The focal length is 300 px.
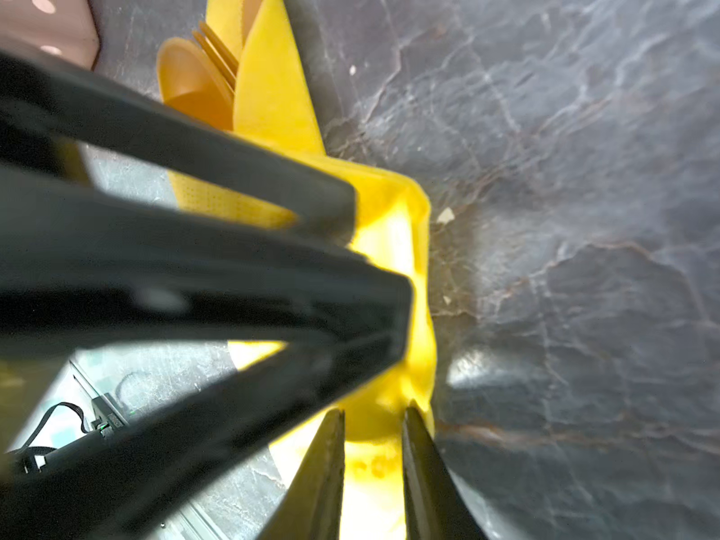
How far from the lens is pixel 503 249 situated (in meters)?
0.07

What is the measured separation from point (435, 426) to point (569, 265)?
2.31 inches

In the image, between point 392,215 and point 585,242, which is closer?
point 585,242

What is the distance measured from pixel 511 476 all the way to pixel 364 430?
1.72 inches

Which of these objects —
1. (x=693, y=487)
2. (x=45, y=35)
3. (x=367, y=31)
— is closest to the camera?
(x=693, y=487)

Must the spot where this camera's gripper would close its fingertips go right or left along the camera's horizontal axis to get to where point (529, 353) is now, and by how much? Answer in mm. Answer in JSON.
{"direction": "right", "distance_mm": 37}

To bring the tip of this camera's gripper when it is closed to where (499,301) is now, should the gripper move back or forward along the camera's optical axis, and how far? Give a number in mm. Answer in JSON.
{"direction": "back", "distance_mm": 24}

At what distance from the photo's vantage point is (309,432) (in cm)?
11.4

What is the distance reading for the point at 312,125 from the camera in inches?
3.64

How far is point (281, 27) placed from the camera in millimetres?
88

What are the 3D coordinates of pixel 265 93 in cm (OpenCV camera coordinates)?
(-2.7, -4.8, 8.8)

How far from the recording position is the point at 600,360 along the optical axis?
61 millimetres

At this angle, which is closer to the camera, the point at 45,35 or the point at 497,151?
the point at 497,151

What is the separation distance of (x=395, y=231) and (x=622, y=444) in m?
0.07

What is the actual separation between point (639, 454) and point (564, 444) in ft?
0.04

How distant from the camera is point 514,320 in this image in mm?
71

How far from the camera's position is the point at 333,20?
3.31 inches

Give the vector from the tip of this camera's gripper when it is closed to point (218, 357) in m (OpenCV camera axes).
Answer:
(-0.084, 0.000, 0.084)

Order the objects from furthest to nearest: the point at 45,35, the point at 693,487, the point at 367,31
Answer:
1. the point at 45,35
2. the point at 367,31
3. the point at 693,487

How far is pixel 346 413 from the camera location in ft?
0.33

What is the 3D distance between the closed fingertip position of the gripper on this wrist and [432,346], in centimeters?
3.4

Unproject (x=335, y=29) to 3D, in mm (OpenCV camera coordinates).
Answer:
(-7, -64, 84)

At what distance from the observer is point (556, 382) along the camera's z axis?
0.223 ft

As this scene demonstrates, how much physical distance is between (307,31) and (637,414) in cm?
12.4

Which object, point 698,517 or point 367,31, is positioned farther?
point 367,31

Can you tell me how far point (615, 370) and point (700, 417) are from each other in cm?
1.4

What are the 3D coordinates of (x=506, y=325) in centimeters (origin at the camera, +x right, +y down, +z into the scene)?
(3.6, 1.2, 7.2)
